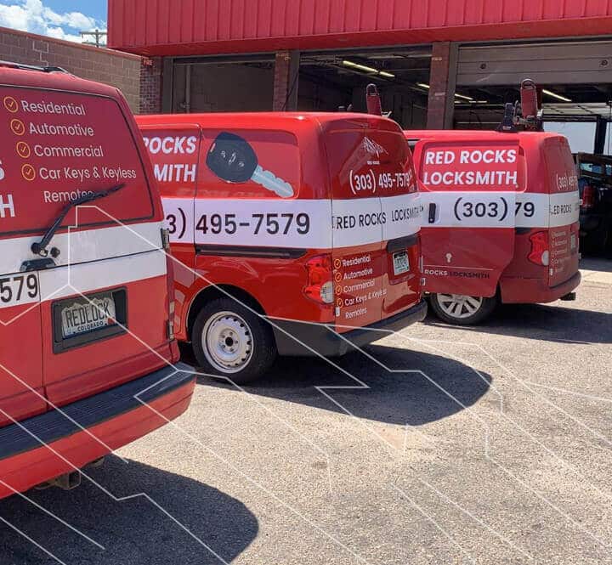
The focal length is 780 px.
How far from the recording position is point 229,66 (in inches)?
836

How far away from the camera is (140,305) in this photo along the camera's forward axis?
3.91 m

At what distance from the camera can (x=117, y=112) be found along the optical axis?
12.7 feet

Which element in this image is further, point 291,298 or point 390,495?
point 291,298

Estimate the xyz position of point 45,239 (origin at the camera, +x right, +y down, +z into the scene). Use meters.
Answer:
(-1.12, -0.19, 3.33)

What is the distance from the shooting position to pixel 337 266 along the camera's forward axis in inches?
218

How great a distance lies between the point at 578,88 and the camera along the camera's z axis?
23.0 metres

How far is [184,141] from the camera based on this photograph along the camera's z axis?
611cm

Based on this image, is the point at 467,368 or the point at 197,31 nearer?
the point at 467,368

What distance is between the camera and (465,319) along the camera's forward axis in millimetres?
8406

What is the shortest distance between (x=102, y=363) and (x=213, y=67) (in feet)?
58.8

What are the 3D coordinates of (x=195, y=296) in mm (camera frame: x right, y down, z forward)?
(-875, 114, 6113)

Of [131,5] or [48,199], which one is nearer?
[48,199]

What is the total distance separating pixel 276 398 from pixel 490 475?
1838 millimetres

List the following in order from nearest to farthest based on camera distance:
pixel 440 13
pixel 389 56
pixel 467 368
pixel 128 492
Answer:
pixel 128 492, pixel 467 368, pixel 440 13, pixel 389 56

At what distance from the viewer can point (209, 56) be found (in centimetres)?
1794

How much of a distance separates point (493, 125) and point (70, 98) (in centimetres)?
2901

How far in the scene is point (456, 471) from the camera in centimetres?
449

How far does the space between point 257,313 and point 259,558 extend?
2.61 meters

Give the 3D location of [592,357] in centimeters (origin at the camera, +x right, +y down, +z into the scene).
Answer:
(270, 70, 730)

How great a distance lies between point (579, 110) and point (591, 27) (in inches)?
745

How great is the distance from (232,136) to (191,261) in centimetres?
102

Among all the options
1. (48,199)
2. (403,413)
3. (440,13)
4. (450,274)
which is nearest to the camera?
(48,199)
